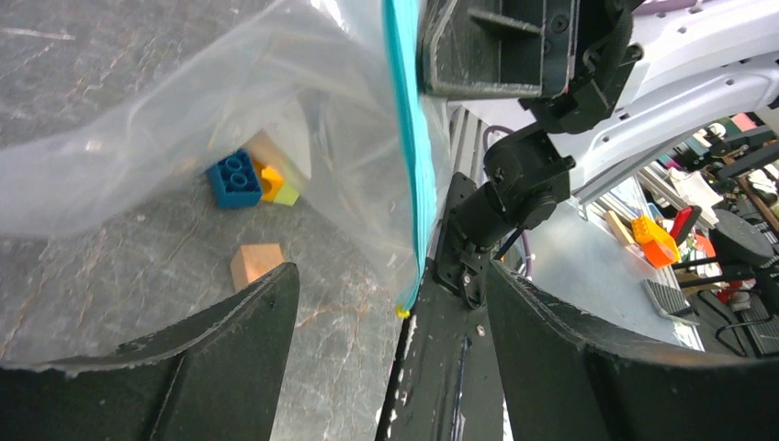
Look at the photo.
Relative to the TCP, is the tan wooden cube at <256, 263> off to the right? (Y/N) N
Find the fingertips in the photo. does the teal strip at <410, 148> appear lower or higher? Higher
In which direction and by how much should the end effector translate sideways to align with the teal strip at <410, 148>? 0.6 centimeters to the right
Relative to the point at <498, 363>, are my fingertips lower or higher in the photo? Higher
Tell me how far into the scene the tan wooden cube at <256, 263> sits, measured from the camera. About 28.1 centimeters
